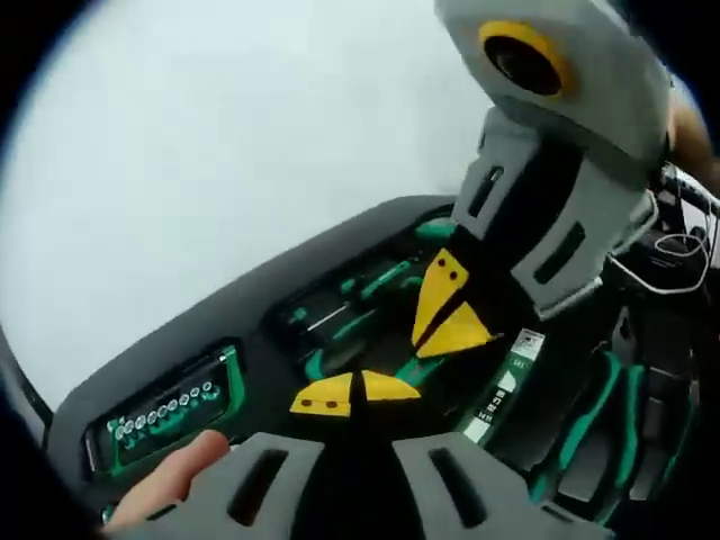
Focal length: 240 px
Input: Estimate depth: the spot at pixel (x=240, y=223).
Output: 37.2 centimetres
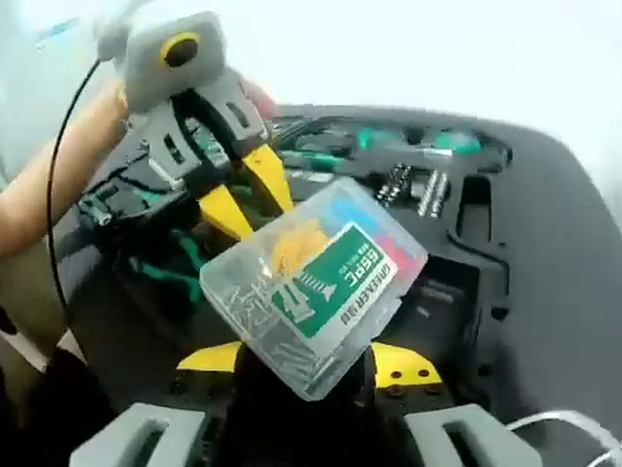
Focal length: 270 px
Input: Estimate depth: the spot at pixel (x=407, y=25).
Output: 43.7 centimetres
